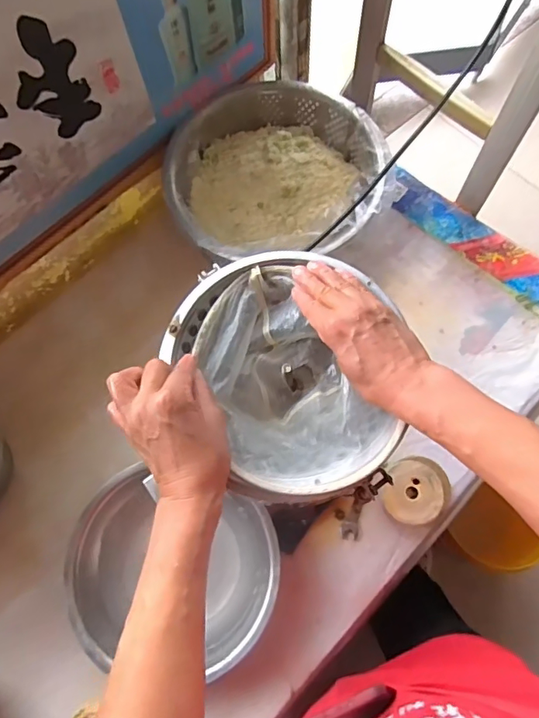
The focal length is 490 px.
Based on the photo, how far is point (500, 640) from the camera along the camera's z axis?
1.11 meters

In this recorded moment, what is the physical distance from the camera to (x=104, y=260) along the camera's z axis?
3.381 ft

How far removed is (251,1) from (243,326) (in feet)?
2.42

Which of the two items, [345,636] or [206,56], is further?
[206,56]

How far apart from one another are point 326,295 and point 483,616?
41.02 inches

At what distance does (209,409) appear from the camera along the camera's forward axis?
0.42 meters

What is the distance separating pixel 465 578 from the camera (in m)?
1.17

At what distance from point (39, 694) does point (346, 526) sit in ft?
1.81

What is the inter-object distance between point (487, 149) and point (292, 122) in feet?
1.33

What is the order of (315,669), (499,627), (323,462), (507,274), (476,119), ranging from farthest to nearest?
1. (499,627)
2. (507,274)
3. (476,119)
4. (315,669)
5. (323,462)

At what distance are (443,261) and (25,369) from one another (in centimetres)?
82.9

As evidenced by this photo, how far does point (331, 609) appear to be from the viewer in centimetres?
78.0

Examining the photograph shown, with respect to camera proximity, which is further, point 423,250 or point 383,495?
point 423,250

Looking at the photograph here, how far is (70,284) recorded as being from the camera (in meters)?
1.04

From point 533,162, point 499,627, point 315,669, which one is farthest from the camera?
point 533,162

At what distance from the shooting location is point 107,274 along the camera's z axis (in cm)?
100.3

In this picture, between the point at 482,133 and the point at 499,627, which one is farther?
the point at 499,627

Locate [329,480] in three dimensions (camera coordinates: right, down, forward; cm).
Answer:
(5.1, 10.3, 41.7)

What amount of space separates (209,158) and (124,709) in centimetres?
92.8

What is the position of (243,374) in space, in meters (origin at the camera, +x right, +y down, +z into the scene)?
(-0.025, 0.015, 0.488)

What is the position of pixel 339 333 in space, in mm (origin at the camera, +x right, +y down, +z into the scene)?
(59, -21, 415)

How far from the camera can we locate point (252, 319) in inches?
19.47

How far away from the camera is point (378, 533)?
80.5 centimetres
